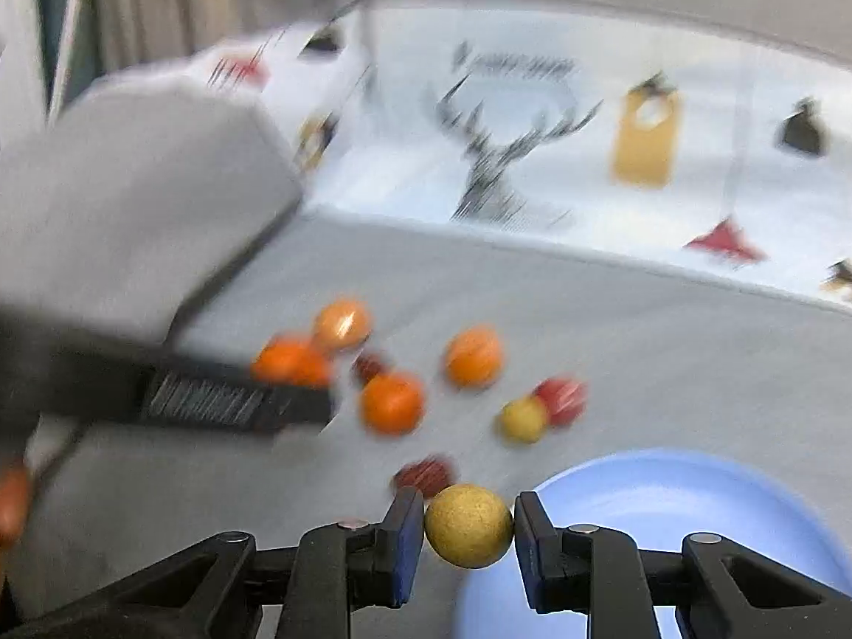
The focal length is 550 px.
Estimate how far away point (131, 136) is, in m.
0.363
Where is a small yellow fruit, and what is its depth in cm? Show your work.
Location: (468, 519)
Edge pixels: (468, 485), (468, 568)
Apparent span = 568 - 485 = 83 px
Actual span ≈ 2.1 cm
Depth = focal length × actual span / apparent span = 550 × 2.1 / 83 = 13.9 cm
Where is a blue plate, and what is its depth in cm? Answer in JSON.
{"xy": [660, 496], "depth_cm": 27.9}
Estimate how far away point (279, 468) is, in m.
0.304
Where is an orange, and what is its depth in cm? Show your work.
Location: (472, 353)
Edge pixels: (473, 327), (473, 387)
Apparent span = 387 - 327 = 60 px
Actual span ≈ 3.9 cm
Depth = focal length × actual span / apparent span = 550 × 3.9 / 60 = 35.8 cm
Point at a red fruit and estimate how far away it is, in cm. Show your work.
Location: (562, 393)
Edge pixels: (552, 377), (576, 418)
Apparent span = √((576 - 552)² + (418 - 377)²) = 48 px
Actual span ≈ 2.9 cm
Depth = focal length × actual span / apparent span = 550 × 2.9 / 48 = 33.2 cm
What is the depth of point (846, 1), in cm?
37.8
